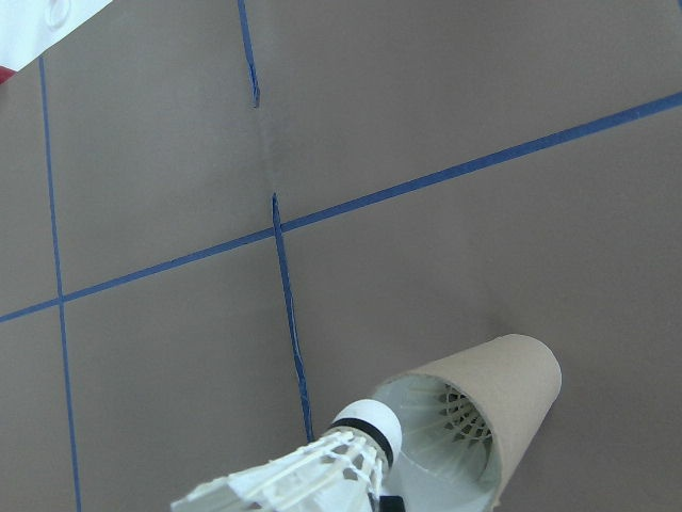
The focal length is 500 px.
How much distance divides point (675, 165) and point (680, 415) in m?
0.18

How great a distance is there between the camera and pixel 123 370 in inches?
25.77

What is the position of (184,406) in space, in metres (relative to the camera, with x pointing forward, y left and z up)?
(0.595, 0.185, -0.167)

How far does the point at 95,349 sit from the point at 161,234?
0.20 meters

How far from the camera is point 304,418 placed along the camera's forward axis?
20.04 inches

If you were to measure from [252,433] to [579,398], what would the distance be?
33.0cm

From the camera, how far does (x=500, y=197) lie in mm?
421

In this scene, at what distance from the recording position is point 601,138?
15.12 inches

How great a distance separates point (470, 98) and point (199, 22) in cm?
36.5

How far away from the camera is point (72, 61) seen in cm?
74.0

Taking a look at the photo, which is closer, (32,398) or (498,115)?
(498,115)

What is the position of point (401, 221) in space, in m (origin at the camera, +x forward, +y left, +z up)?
(0.465, -0.055, 0.041)

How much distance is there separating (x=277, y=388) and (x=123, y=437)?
26.4 cm

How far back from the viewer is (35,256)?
30.28 inches

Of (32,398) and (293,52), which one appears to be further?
(32,398)

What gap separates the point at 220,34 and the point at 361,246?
32.0 centimetres

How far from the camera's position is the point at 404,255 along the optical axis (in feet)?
1.51

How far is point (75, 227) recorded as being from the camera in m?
0.72

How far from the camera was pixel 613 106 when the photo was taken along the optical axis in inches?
15.02

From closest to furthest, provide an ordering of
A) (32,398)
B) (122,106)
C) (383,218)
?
(383,218) → (122,106) → (32,398)

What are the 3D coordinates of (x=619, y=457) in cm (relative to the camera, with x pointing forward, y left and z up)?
(36.9, -20.5, -14.1)

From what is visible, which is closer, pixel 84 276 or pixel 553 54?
pixel 553 54

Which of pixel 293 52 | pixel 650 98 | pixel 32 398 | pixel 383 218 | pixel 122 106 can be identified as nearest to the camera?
pixel 650 98
